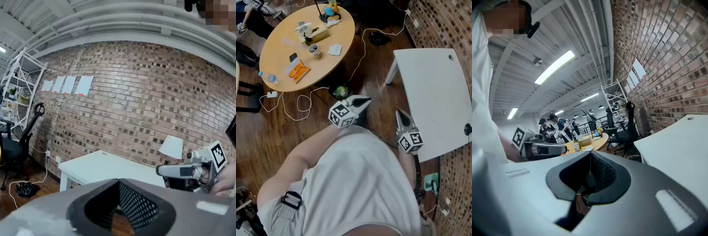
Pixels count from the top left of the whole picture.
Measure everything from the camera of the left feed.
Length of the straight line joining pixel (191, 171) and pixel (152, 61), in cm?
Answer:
They're about 128.3cm apart.
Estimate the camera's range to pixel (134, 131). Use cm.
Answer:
Roughly 94.0cm from the viewpoint.
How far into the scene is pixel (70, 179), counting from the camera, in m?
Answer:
0.391m.
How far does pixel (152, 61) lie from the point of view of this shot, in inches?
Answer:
Roughly 42.1in from the viewpoint.
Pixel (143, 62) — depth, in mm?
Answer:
Its depth is about 1090mm.
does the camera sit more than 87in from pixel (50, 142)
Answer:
No
